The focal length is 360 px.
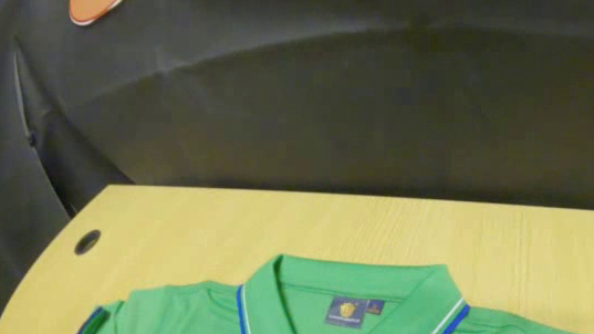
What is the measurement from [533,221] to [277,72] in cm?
30.7

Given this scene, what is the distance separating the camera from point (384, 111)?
12.91 inches

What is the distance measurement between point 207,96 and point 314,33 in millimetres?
167

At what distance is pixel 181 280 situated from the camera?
338 mm

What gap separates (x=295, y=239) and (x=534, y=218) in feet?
0.773

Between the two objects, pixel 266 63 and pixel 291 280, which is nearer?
pixel 291 280

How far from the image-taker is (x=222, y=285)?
30.5 centimetres

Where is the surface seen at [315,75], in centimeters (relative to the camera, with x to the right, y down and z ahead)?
(1.3, -10.1, 34.3)

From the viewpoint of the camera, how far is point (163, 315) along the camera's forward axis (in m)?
0.289

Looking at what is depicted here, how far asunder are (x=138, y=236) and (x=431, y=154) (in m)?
0.394

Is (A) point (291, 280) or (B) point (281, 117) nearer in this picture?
(A) point (291, 280)

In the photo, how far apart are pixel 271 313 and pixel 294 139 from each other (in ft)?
0.711

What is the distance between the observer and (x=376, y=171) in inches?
14.70

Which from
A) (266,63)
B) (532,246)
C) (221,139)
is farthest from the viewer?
(221,139)

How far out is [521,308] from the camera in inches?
7.59

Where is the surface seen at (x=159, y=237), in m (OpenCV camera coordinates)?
(-0.185, 0.089, 0.433)

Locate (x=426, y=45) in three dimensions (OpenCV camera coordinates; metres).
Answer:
(0.098, -0.120, 0.273)

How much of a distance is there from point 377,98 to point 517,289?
226 mm

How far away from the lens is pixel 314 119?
14.67 inches

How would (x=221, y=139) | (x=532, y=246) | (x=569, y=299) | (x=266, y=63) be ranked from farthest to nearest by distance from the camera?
(x=221, y=139)
(x=266, y=63)
(x=532, y=246)
(x=569, y=299)

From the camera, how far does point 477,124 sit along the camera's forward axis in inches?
11.26

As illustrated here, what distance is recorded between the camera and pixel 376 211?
13.89 inches

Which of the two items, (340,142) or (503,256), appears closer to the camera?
(503,256)
